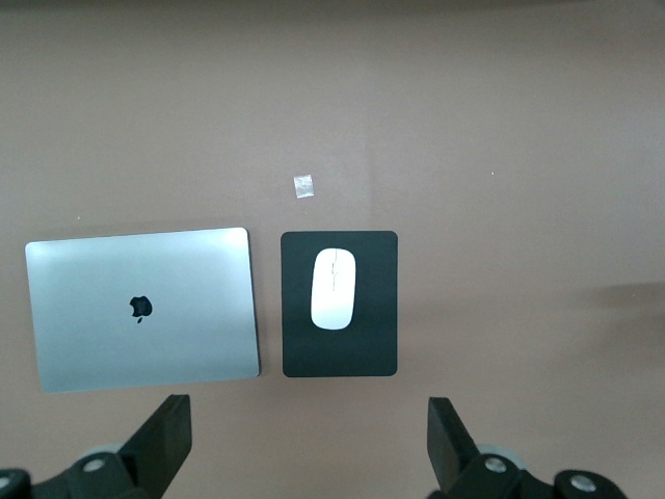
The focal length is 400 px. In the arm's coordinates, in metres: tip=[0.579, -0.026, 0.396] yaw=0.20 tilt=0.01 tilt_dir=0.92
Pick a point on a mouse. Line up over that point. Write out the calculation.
Mouse: pixel (334, 276)
Going straight down, the gripper lands at: (325, 278)
Offset right in the image ≈ 0.012 m
Offset up in the image ≈ 0.003 m
Image right, in the arm's axes = (cos(yaw), sin(yaw)) = (cos(0.20), sin(0.20)) = (0.980, 0.199)
Image up, in the arm's axes = (-sin(yaw), cos(yaw)) = (-0.199, 0.980)
Move = offset right × image right + offset up × image up = 0.012 × (0.980, 0.199) + 0.003 × (-0.199, 0.980) = (0.011, 0.005) m
Target = tip + move = (0.579, -0.026) + (0.011, 0.005) = (0.590, -0.021) m
Distance to move = √(0.011² + 0.005²) = 0.012 m
Already lined up (within 0.02 m)? 0.012 < 0.02, so yes
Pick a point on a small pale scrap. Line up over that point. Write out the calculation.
Small pale scrap: pixel (303, 184)
Going straight down, the gripper lands at: (325, 278)
Offset right in the image ≈ -0.027 m
Offset up in the image ≈ 0.128 m
Image right, in the arm's axes = (cos(yaw), sin(yaw)) = (cos(0.20), sin(0.20)) = (0.980, 0.199)
Image up, in the arm's axes = (-sin(yaw), cos(yaw)) = (-0.199, 0.980)
Move = offset right × image right + offset up × image up = -0.027 × (0.980, 0.199) + 0.128 × (-0.199, 0.980) = (-0.052, 0.120) m
Target = tip + move = (0.579, -0.026) + (-0.052, 0.120) = (0.527, 0.094) m
Distance to move = √((-0.052)² + 0.120²) = 0.131 m
Already lined up (within 0.02 m)? 0.131 ≥ 0.02, so no
